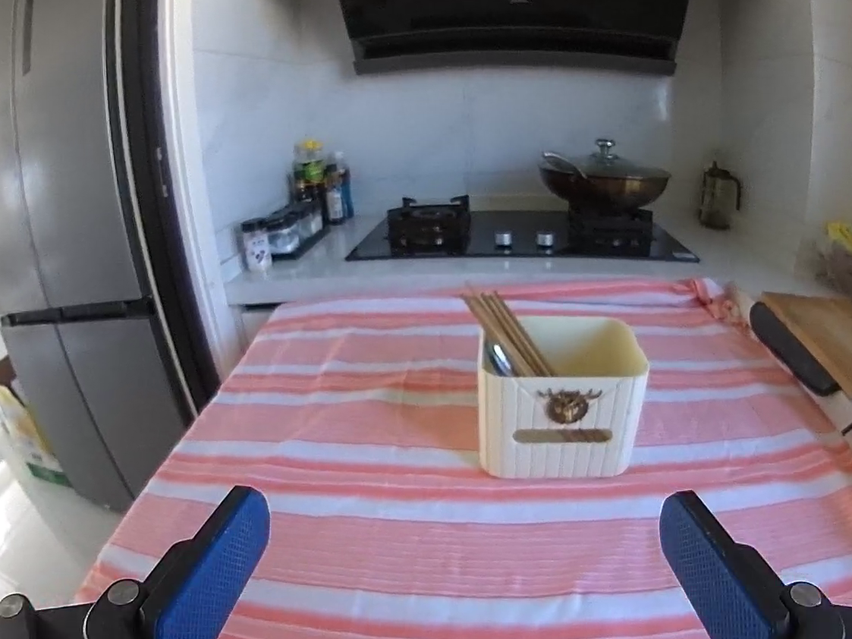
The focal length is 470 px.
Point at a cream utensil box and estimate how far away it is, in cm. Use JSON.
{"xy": [573, 424], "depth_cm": 42.8}
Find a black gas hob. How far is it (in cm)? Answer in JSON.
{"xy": [447, 228], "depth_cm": 105.5}
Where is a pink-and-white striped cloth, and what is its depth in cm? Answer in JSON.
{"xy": [421, 602], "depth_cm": 34.5}
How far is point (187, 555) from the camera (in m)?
0.075
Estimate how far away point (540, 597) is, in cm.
34.3
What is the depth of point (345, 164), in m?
1.301
